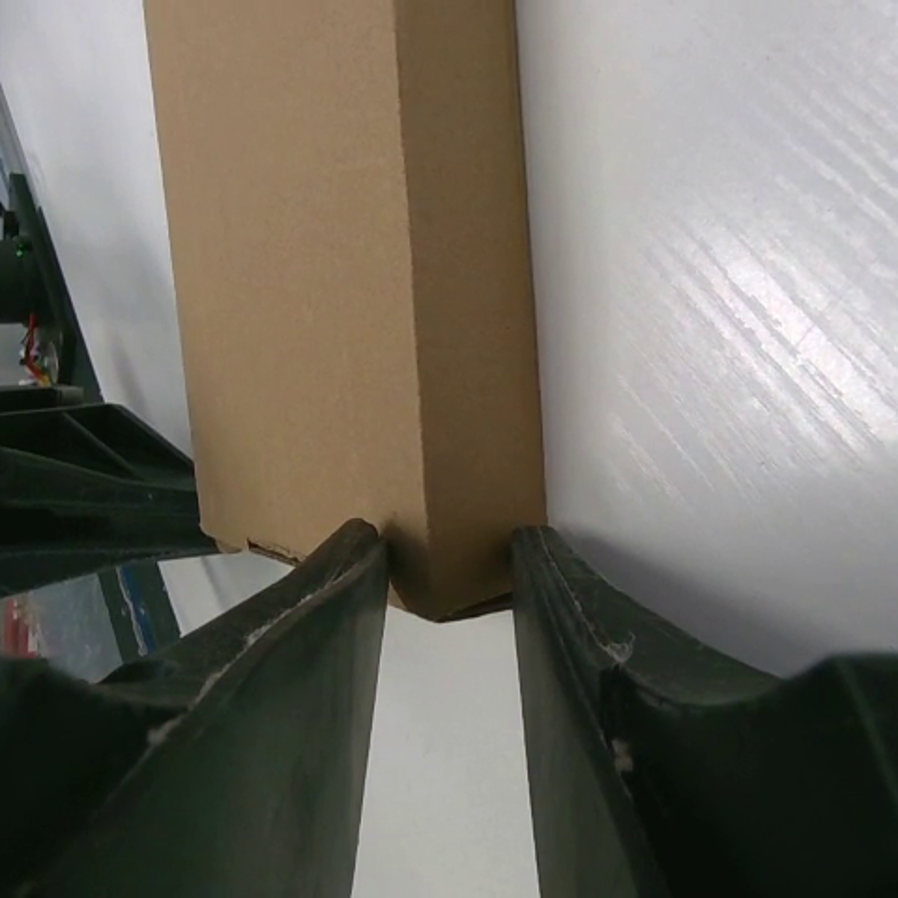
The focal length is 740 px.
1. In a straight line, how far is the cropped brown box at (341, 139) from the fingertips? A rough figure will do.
3 inches
